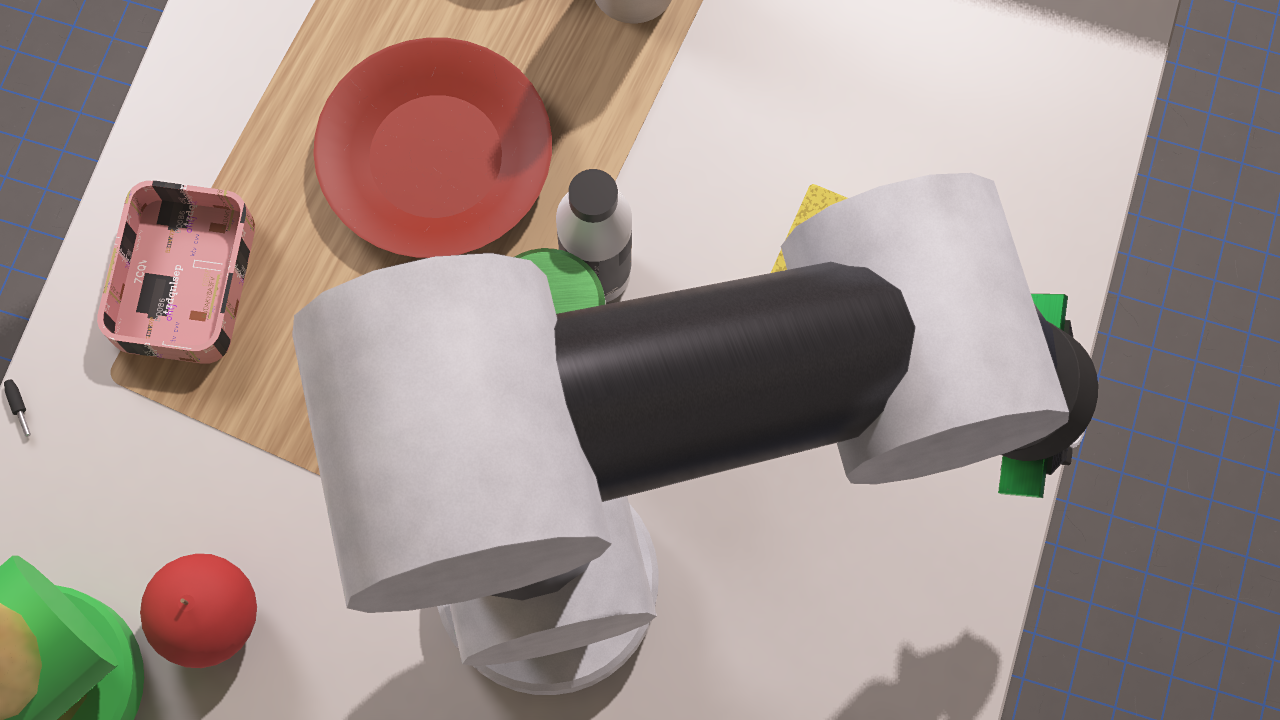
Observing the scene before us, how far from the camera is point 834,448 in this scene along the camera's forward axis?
3.777 feet

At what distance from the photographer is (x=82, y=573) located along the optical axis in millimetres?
1122

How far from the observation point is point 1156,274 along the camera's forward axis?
217.5 centimetres

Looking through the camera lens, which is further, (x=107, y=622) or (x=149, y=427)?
(x=149, y=427)

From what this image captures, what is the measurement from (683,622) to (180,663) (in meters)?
0.32

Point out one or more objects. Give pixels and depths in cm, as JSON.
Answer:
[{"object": "plug", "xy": [16, 404], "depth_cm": 114.4}, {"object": "bottle", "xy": [598, 228], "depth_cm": 106.1}]

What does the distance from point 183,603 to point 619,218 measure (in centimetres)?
35.4

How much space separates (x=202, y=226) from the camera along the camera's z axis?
1.19m

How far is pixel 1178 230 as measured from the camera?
2192 millimetres

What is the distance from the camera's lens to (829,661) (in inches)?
43.78

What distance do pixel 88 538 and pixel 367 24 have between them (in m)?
0.41

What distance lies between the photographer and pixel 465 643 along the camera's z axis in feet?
3.00

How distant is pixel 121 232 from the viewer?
1.16 m

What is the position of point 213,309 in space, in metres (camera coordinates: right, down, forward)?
(-0.288, -0.034, 1.169)

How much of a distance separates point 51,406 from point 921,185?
64.5 centimetres

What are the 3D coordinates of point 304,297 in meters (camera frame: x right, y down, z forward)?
(-0.228, -0.043, 1.175)

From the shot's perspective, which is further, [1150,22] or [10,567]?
[1150,22]
